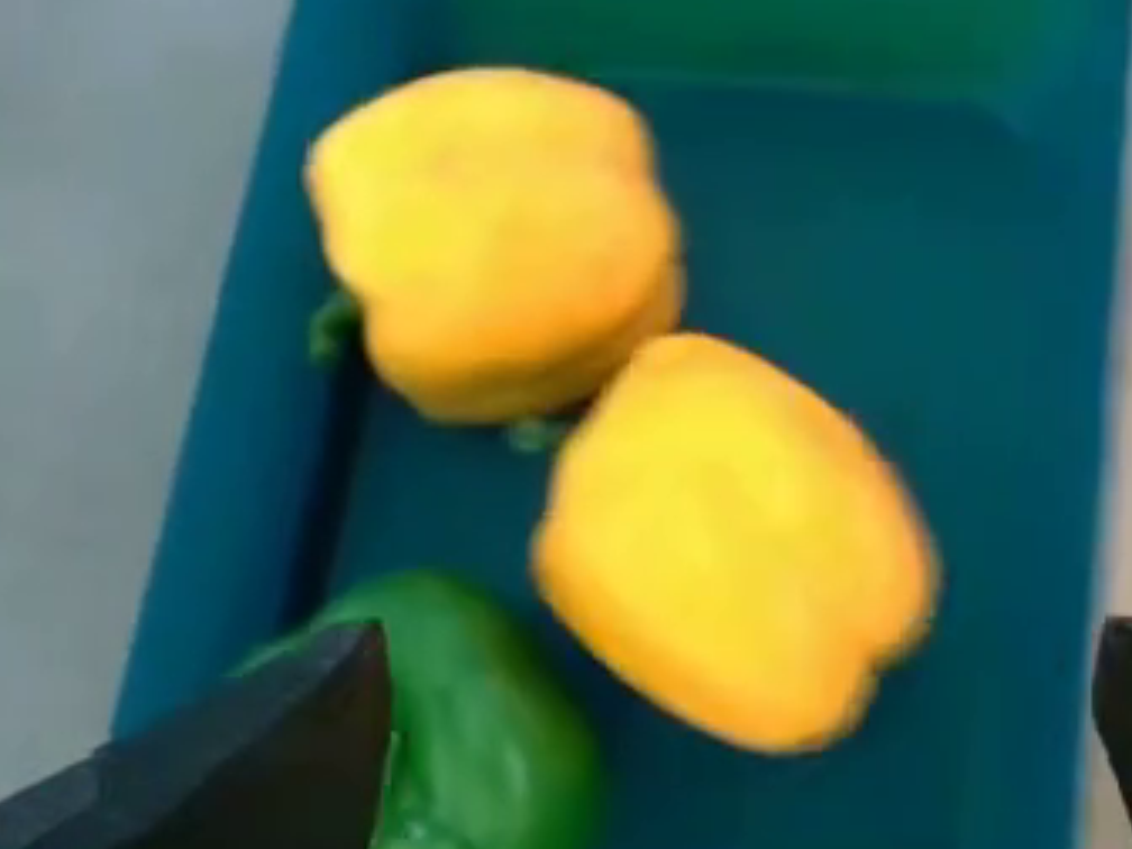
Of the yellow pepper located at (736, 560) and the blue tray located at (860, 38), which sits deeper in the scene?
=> the blue tray
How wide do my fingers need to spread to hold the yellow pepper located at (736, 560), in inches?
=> approximately 3.0 in
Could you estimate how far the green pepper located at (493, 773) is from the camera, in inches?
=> approximately 7.7 in
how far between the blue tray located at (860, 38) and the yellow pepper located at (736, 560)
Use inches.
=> approximately 6.1 in
